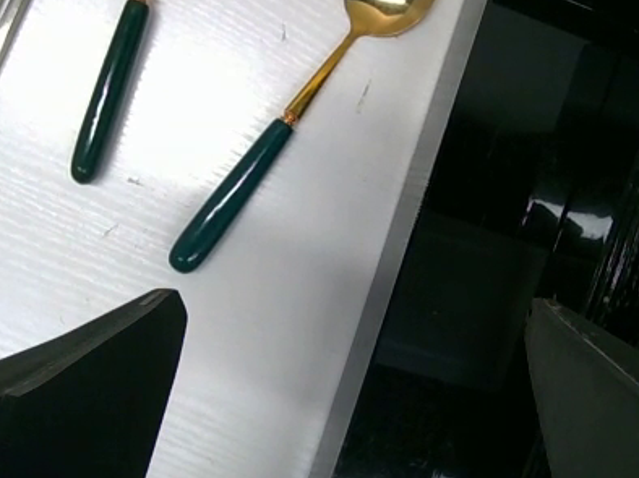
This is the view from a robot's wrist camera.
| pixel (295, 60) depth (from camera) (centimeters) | 30 |
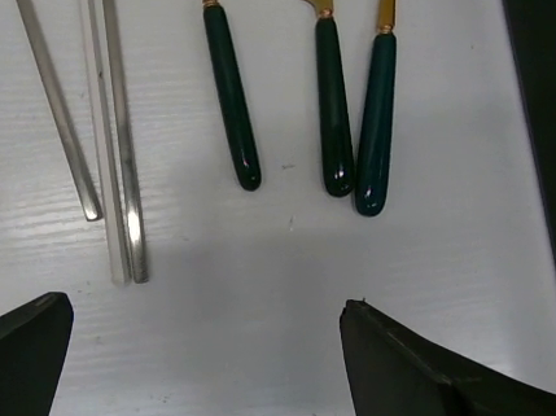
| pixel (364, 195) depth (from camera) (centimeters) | 24 |
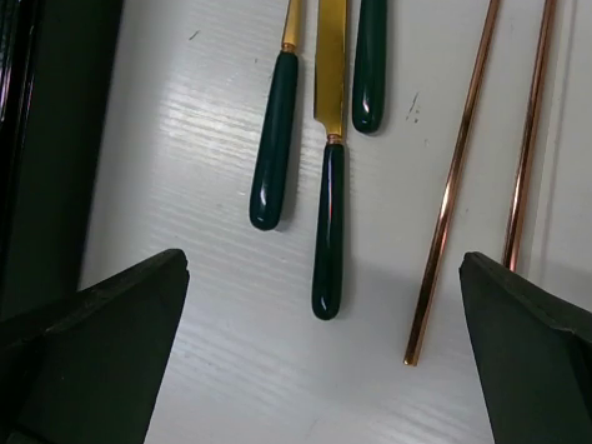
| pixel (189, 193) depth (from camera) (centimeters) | 25 |
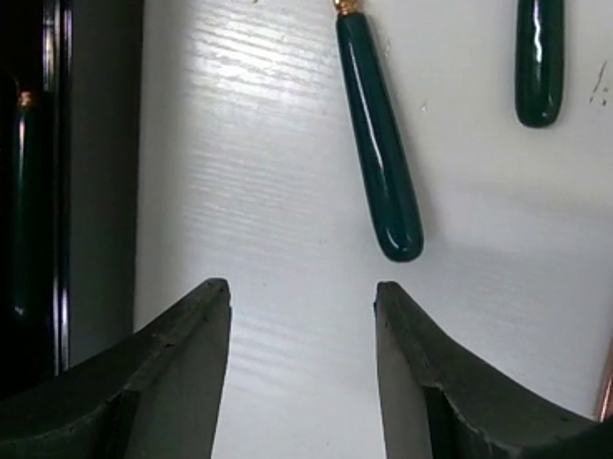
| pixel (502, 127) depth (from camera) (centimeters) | 22 |
